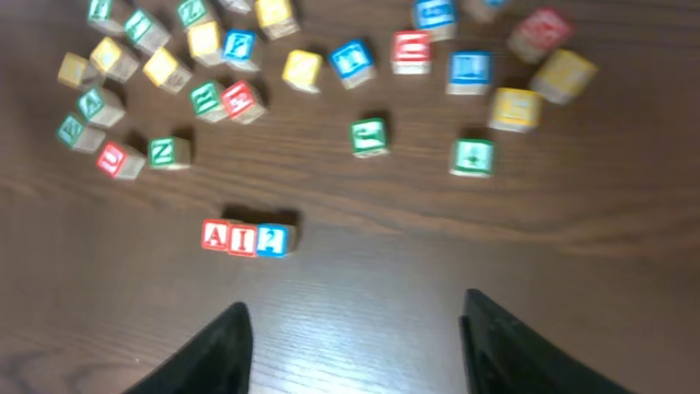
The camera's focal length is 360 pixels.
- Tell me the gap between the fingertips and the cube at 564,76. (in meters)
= 0.316
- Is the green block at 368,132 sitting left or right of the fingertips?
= right
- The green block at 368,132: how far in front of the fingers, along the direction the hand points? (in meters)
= 0.257
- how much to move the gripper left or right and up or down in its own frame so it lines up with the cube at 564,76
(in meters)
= right: 0.188 / up: 0.038
